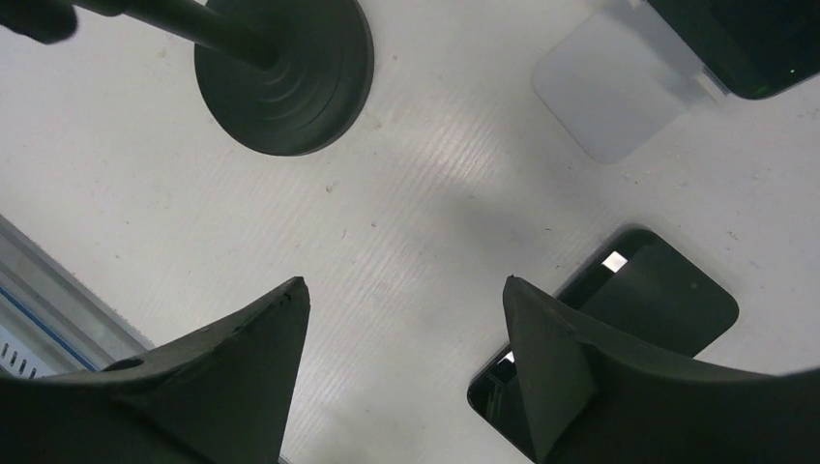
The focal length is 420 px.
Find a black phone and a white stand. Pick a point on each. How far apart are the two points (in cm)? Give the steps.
Black phone: pixel (639, 287), depth ≈ 22.2 cm
White stand: pixel (619, 79), depth ≈ 20.9 cm
Offset in the image plane ≈ 10.8 cm
Depth offset = 22.2 − 20.9 = 1.3 cm
Straight-line distance = √(offset in the image plane² + depth offset²) = √(10.8² + 1.3²) = 10.9 cm
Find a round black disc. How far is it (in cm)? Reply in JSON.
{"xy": [285, 108], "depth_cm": 24.5}
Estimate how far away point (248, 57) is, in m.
0.218
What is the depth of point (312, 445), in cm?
29.9
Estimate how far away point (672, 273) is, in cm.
21.7
